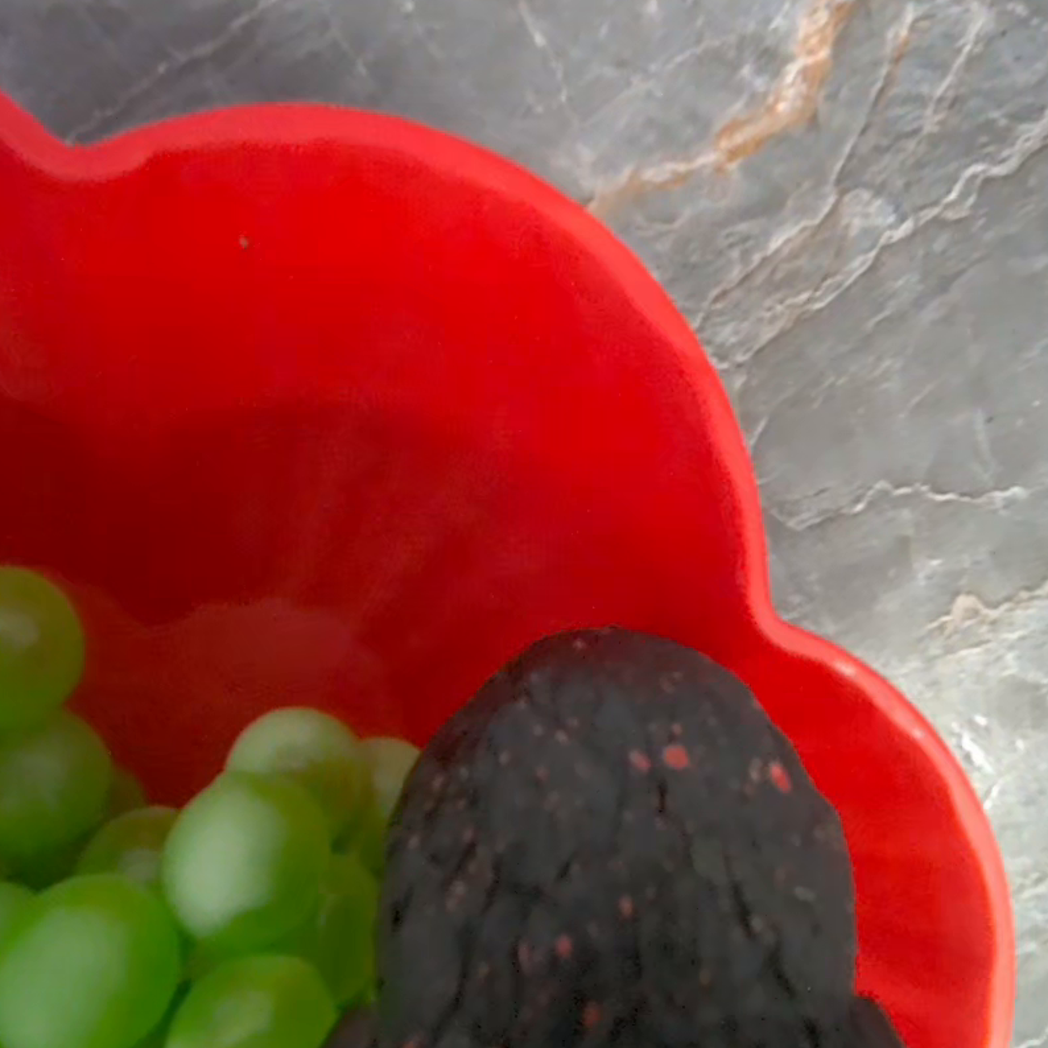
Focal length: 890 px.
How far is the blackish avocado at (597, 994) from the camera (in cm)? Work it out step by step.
True size ≈ 4.3 cm
Edges: (382, 994), (851, 994)
Size in pixels = 851 - 382 = 469 px
Distance = focal length × true size / size in pixels = 890 × 4.3 / 469 = 8.2 cm
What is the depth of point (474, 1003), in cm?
7.7
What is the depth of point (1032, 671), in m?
0.173
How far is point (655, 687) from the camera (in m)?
0.086
